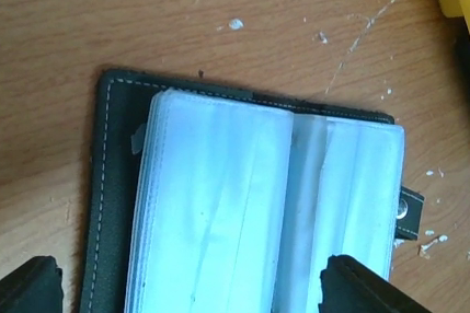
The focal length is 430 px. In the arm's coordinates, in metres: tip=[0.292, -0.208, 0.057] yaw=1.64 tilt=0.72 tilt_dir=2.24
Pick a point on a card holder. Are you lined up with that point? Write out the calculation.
Card holder: at (242, 223)
Going straight down, the gripper lands at: (108, 236)
Error right in the picture: about 0.046 m
Error up in the picture: about -0.002 m
Picture right, in the arm's axes = (cos(yaw), sin(yaw)) = (cos(1.64), sin(1.64)) = (-0.069, 0.998)
Picture up, in the arm's axes = (-sin(yaw), cos(yaw)) = (-0.998, -0.069)
Move = error right * picture right + error up * picture up = 0.046 * (-0.069, 0.998) + (-0.002) * (-0.998, -0.069) = (-0.001, 0.046) m
Target = tip + move = (0.292, -0.208) + (-0.001, 0.046) = (0.291, -0.162) m
Distance to move = sqrt((-0.001)^2 + 0.046^2) = 0.046 m
Lined up (within 0.02 m)? 0.046 >= 0.02, so no
